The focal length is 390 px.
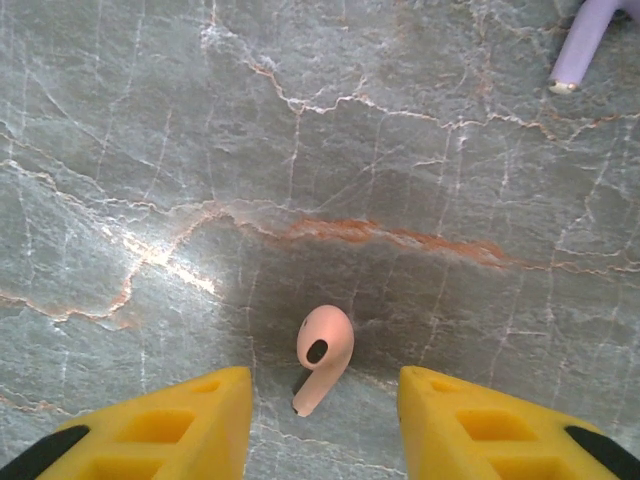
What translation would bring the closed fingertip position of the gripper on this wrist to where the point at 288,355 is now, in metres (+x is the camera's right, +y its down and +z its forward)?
(-0.010, -0.003, 0.012)

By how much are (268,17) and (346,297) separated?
0.069m

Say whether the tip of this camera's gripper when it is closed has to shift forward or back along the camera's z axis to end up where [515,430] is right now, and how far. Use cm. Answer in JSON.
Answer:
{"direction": "back", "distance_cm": 2.6}

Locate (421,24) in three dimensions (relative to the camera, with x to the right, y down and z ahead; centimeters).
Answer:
(2.2, -4.7, 8.7)

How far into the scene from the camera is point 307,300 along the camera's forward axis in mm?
102

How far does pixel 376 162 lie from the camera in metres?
0.093

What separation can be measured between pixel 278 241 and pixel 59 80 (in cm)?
6.6

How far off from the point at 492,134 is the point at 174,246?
0.272ft

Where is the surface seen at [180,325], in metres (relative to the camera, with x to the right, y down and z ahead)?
(-0.039, 0.024, 0.106)

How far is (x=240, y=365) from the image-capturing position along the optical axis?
0.107 metres

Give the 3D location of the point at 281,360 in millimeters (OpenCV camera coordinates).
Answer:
(-12, 33, 106)

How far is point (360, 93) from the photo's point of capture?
3.57 inches

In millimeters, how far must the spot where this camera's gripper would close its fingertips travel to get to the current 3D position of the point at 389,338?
21

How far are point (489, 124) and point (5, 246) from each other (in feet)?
0.422

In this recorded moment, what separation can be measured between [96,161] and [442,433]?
3.88 inches

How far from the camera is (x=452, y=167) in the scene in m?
0.092

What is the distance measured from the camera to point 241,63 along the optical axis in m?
0.091

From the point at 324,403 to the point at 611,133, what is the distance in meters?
0.097

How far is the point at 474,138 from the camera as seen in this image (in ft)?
0.298

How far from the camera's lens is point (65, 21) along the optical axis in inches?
3.62

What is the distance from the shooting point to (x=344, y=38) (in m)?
0.088

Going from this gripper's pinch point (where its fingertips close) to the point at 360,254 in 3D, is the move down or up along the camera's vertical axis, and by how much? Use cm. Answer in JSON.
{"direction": "up", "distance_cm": 3.1}
